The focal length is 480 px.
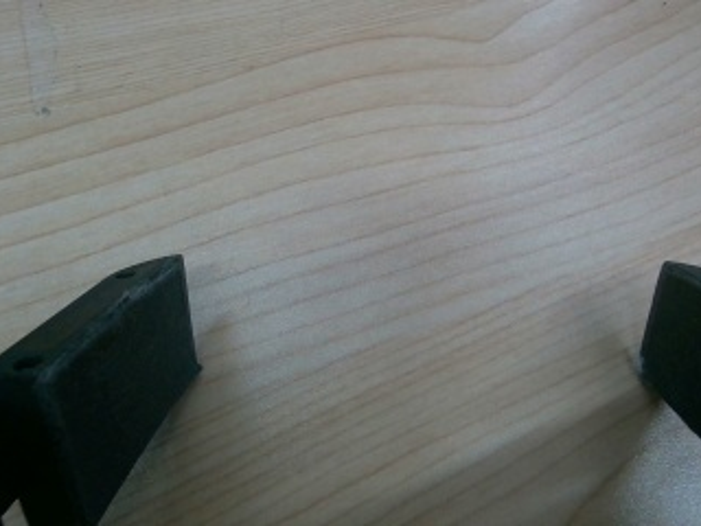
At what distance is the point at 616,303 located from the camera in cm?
10.3

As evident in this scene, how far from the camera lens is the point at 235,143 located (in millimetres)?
125

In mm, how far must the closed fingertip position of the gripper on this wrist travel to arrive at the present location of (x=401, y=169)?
32

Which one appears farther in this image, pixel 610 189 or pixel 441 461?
pixel 610 189

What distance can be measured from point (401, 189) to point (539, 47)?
0.065 metres

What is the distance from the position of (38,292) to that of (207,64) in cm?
7.5

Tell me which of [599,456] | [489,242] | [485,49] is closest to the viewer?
[599,456]

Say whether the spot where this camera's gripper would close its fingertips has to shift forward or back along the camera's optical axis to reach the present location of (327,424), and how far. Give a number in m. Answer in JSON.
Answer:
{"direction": "back", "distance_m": 0.018}

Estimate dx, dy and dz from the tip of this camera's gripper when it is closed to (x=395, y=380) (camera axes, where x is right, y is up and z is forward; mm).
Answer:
(-6, -17, -15)

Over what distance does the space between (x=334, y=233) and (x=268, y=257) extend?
1.6 cm

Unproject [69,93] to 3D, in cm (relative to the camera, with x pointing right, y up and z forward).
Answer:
(-7.7, 4.7, 13.3)

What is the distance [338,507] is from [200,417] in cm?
3.2

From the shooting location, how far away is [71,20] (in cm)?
14.5

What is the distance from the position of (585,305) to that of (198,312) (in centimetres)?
8.6

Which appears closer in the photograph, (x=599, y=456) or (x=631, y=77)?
(x=599, y=456)

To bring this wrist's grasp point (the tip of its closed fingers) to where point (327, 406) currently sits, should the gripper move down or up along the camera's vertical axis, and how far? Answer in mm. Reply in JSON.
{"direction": "down", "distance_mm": 21}

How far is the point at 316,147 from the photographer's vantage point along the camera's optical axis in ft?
0.405

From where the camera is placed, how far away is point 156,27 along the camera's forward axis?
0.469 feet

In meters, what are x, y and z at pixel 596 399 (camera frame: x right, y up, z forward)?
(0.051, -0.028, 0.095)

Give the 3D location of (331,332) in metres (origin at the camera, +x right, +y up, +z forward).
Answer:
(-0.004, -0.015, 0.103)

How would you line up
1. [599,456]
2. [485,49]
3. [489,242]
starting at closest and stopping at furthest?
[599,456]
[489,242]
[485,49]

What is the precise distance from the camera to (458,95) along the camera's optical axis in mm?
130

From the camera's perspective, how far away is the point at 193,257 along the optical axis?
0.112 m

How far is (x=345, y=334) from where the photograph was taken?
103 mm

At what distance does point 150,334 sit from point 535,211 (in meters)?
0.088

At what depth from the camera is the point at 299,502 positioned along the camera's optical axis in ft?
0.293
